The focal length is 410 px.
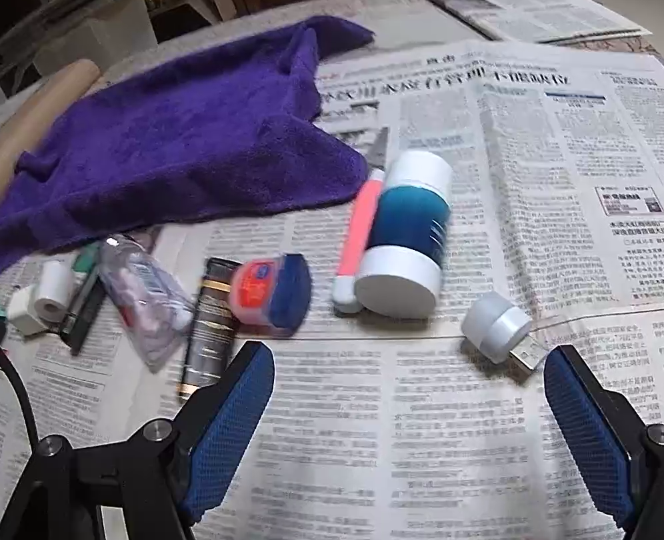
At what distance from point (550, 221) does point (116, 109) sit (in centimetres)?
46.0

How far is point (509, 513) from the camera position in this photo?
120 millimetres

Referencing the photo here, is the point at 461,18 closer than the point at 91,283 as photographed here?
No

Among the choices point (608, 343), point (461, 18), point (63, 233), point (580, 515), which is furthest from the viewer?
point (461, 18)

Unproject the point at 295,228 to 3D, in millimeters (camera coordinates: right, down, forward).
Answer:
(-21, -23, 233)

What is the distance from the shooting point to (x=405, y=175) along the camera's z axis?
0.610 ft

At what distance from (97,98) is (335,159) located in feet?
1.208

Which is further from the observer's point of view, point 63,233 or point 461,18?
point 461,18

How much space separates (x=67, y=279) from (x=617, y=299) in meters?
0.326

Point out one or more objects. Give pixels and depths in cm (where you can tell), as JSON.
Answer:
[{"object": "black tube", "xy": [211, 326], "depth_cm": 19.2}, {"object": "clear bottle", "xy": [144, 293]}, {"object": "purple towel", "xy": [181, 146], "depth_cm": 31.9}, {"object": "blue-and-white bottle", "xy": [411, 233], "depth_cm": 16.8}, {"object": "small white cap", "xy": [494, 326], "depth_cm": 14.7}, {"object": "blue-lidded jar", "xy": [274, 293], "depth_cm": 18.4}]

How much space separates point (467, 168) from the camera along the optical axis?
22.6cm

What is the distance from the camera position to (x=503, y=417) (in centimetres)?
14.3

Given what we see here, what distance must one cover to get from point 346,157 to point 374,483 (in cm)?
17.6

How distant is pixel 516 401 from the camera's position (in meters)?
0.145

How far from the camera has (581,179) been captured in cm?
19.8

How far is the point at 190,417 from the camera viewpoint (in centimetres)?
8.4

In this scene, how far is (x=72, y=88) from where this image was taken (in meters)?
0.539

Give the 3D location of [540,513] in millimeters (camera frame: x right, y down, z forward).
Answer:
(70, 91, 116)
